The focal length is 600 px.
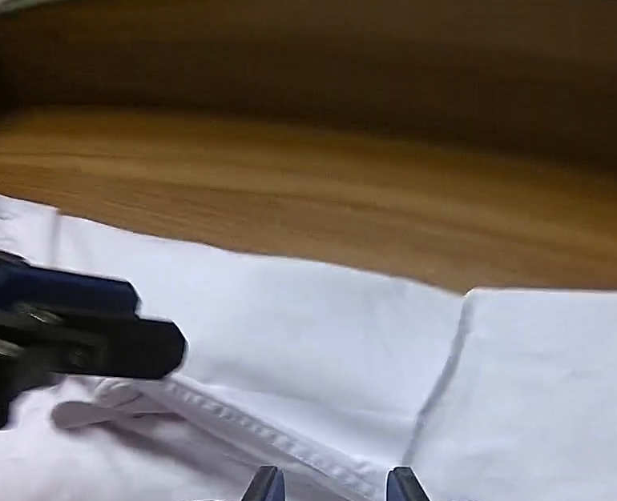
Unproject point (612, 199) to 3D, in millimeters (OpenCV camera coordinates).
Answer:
(202, -41, 363)

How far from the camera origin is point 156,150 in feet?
1.69

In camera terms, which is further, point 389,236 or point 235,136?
point 235,136

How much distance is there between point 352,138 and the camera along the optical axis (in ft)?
1.54

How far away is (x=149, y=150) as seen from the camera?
0.52 m

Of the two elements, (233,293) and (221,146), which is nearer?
(233,293)

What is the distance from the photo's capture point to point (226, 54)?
51.9cm

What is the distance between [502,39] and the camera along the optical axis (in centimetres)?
40.2

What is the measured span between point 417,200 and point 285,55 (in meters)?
0.19

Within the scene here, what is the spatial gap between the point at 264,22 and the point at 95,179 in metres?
0.20

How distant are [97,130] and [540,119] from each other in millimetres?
422

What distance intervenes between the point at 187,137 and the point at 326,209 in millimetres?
186

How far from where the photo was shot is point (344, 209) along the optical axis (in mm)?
398

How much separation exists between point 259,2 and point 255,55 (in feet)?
0.17

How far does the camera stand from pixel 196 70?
54.6 centimetres

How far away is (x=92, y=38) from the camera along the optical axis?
0.58m

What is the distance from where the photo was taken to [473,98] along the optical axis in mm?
438

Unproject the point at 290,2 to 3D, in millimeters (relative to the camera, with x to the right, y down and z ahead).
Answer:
(-18, -207, 462)

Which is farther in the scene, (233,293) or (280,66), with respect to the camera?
(280,66)

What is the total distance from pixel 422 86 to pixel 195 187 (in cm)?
19.3

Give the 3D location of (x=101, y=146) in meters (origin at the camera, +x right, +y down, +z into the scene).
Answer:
(-0.200, -0.106, 0.548)
